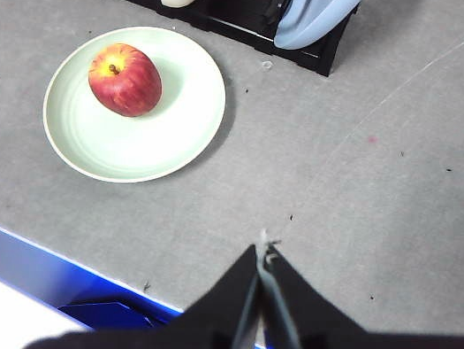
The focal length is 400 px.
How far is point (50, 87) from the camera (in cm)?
44.7
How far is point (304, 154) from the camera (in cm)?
45.3
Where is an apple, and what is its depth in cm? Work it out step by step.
Position in the image: (124, 78)
Edge pixels: (102, 104), (148, 57)
Span in the image = sqrt((148 - 102)^2 + (104 - 57)^2) = 66 px
Physical span: about 6.8 cm
Distance from the camera = focal length * physical span / span in the image = 400 * 6.8 / 66 = 41.2 cm
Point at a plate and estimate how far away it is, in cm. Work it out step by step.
Position in the image: (148, 143)
Edge pixels: (43, 104), (224, 104)
Span in the image = 224 - 43 = 181 px
Physical span: about 19.8 cm
Distance from the camera = focal length * physical span / span in the image = 400 * 19.8 / 181 = 43.8 cm
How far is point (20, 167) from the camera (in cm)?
44.0
